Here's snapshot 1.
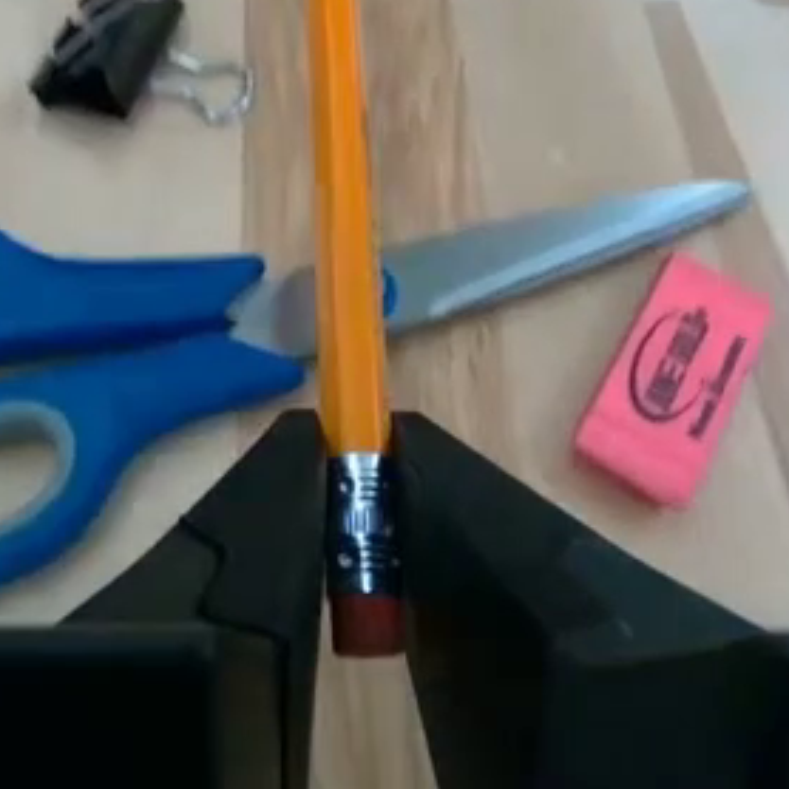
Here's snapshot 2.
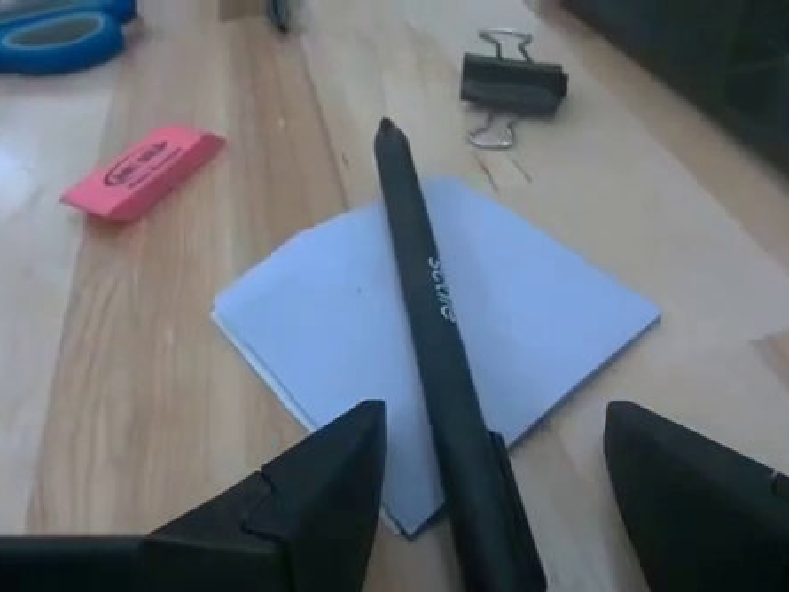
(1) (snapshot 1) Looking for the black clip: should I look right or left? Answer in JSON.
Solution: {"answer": "left"}
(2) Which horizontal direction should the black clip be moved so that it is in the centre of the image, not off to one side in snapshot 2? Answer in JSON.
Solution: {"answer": "left"}
